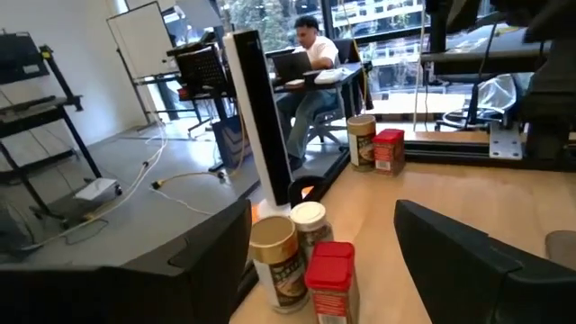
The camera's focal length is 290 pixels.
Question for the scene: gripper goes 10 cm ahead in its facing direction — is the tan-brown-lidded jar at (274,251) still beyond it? yes
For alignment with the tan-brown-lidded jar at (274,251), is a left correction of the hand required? yes
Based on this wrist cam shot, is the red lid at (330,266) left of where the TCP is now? no
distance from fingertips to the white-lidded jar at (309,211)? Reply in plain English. Around 25.7 cm, I'd say.
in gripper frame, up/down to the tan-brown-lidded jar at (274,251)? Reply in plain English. 14.1 cm down in the wrist view.
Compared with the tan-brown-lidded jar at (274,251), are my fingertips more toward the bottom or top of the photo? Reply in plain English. The fingertips are nearer the top of the photo than the tan-brown-lidded jar at (274,251).
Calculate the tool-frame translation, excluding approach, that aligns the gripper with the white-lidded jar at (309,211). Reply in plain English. Move 1.2 cm right and 12.3 cm down.
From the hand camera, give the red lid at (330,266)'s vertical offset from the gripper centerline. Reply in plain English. About 15.3 cm down.
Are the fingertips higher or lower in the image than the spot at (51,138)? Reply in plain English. In the image, the fingertips appear lower than the spot at (51,138).
